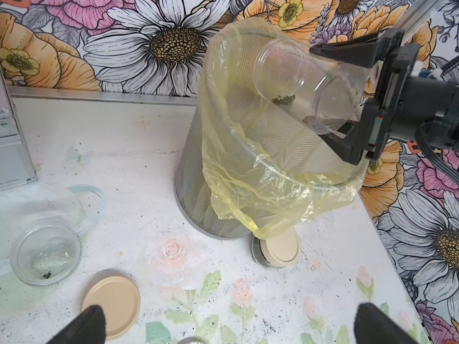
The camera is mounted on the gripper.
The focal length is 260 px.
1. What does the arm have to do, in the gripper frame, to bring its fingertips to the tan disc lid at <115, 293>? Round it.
18 cm to the left, 24 cm down and 21 cm forward
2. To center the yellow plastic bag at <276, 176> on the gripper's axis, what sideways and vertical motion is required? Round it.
4 cm to the right and 3 cm down
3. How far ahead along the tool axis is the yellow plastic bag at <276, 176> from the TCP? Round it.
17 cm
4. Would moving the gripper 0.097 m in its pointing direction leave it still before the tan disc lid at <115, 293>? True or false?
true
